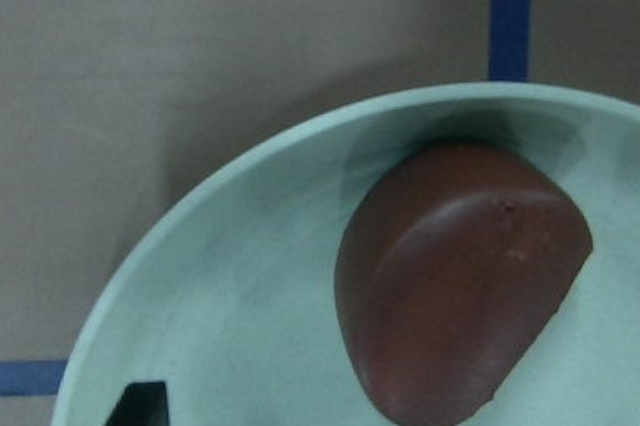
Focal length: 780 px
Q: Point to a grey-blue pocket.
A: No grey-blue pocket in view
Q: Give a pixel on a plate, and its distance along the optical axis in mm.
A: 236,302, 194 mm
